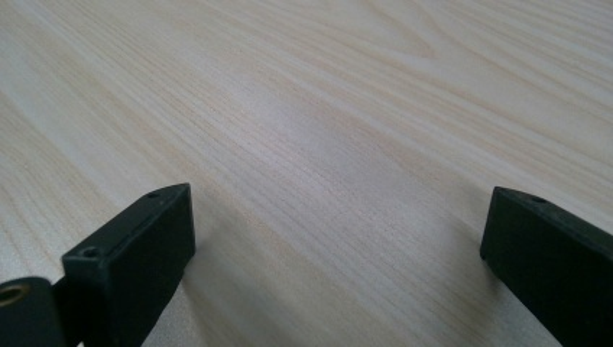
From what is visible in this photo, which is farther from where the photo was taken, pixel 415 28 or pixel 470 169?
pixel 415 28

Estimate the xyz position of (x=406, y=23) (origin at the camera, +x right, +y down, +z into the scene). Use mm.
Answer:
(48, -71, 149)

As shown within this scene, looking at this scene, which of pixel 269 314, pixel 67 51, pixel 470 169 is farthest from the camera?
pixel 67 51

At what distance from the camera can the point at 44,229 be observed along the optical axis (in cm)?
10.2

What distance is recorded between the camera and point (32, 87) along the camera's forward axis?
131mm

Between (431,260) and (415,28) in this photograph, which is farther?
(415,28)

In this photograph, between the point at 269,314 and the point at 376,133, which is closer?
the point at 269,314

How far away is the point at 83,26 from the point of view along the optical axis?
0.149 metres

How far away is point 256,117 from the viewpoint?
0.404 ft

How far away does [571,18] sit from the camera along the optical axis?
151mm

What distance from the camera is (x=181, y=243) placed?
0.254 feet

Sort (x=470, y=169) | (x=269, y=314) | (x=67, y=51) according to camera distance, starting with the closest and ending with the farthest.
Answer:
(x=269, y=314), (x=470, y=169), (x=67, y=51)

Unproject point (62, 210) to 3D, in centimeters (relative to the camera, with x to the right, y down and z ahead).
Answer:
(-8.2, 1.2, 10.5)

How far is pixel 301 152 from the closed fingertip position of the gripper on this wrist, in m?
0.018

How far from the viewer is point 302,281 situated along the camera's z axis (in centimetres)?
9.5

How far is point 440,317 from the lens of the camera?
9.0 cm

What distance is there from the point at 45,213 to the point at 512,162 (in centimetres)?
16.4

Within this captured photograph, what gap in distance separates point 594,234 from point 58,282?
0.324 ft

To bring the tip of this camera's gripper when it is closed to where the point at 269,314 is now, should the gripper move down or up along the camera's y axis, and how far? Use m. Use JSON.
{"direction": "down", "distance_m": 0.034}

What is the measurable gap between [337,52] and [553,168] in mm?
95

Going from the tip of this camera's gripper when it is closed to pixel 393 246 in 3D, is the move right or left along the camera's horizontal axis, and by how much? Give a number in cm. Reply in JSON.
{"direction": "right", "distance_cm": 1.9}

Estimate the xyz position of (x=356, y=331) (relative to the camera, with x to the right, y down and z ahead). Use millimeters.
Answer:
(14, 45, 89)

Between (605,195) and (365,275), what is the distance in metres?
0.089

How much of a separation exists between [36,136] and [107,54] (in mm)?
47

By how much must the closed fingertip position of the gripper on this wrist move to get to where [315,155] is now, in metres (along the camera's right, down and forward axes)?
(-0.005, -0.013, 0.003)

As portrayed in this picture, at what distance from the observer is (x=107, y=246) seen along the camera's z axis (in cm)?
5.5
